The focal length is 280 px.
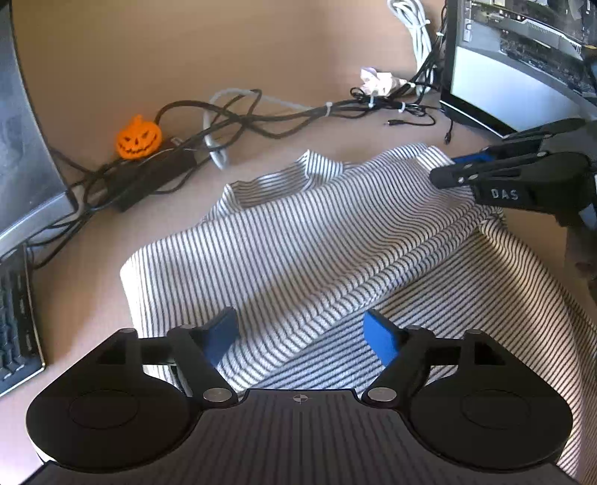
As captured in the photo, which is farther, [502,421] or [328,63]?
[328,63]

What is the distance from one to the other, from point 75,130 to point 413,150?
0.393 meters

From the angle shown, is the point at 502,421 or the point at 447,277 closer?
the point at 502,421

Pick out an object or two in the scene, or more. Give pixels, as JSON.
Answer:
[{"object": "monitor", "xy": [515, 75]}, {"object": "keyboard", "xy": [15, 317]}]

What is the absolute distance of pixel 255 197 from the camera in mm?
223

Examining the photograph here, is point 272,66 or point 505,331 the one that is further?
point 272,66

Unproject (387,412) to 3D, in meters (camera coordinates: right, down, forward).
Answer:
(0.020, 0.038, 0.054)

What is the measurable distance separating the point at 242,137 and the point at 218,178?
78 mm

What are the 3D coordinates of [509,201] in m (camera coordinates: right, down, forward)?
(0.125, -0.028, 0.131)

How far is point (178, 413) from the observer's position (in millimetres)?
52

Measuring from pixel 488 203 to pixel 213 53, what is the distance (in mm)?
328

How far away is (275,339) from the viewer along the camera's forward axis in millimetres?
147

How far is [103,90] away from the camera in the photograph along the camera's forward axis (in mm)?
233

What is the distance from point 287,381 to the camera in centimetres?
14.3

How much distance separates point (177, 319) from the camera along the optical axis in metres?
0.150

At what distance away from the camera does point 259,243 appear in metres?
0.183

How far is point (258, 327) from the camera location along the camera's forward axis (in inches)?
5.93

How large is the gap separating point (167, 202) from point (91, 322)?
14.8 cm
